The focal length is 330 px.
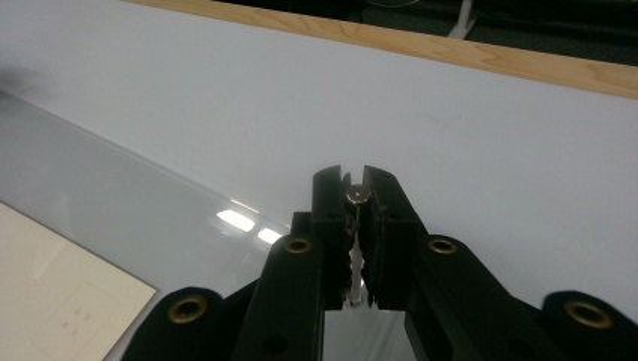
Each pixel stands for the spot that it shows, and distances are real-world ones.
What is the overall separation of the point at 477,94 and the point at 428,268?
17.8cm

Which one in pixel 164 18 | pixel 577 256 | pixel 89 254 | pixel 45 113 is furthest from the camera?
pixel 164 18

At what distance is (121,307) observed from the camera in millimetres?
137

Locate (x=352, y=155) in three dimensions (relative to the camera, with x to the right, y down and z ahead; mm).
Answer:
(19, -14, 183)

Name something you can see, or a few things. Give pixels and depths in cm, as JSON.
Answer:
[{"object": "similar pin", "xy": [357, 196], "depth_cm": 9.0}]

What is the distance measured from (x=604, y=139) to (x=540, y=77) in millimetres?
88

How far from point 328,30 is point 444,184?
219 mm

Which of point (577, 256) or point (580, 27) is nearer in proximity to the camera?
point (577, 256)

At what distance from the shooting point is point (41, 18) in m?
0.355

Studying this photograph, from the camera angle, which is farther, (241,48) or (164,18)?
(164,18)

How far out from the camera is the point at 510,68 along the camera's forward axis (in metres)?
0.253

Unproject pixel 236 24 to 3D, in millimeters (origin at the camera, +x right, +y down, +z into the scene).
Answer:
(-76, -145, 304)

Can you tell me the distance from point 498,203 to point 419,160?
0.044m

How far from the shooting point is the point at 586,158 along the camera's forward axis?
0.167m

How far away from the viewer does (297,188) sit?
0.171m

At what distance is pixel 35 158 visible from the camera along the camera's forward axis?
0.204m

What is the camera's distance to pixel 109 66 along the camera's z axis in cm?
27.3

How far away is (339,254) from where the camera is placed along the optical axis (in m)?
0.079
